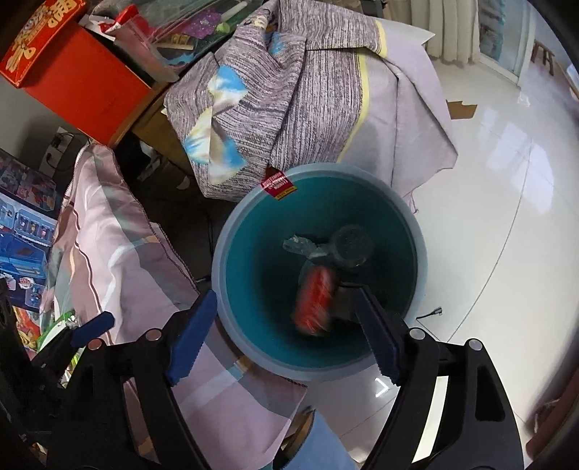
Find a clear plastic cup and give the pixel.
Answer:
[353, 246]

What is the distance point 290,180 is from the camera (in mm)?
262

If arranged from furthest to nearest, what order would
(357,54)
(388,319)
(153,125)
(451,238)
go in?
(451,238), (153,125), (357,54), (388,319)

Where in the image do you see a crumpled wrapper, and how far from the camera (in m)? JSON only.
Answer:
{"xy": [302, 246], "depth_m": 0.358}

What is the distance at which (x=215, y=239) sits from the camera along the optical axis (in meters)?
0.82

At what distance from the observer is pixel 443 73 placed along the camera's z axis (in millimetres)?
675

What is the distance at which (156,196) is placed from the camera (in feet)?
1.94

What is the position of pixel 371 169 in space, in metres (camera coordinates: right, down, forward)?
(0.136, -0.102, 0.329)

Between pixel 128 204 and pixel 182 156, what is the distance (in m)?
0.32

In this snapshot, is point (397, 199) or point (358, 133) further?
point (358, 133)

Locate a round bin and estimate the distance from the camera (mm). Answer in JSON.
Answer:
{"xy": [221, 260], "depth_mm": 257}

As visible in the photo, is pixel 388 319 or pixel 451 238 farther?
pixel 451 238

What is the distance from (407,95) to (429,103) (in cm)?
6.8

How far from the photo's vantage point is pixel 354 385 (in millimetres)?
514

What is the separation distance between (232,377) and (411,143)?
443 mm

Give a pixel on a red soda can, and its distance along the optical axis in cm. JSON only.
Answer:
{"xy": [315, 303], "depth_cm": 29.2}

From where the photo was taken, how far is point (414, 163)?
1.266 ft

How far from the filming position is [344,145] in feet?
0.87

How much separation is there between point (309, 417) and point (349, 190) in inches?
25.25

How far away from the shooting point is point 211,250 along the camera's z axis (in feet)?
2.62

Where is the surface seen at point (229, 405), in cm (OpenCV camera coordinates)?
(-5.1, 15.6, 15.1)
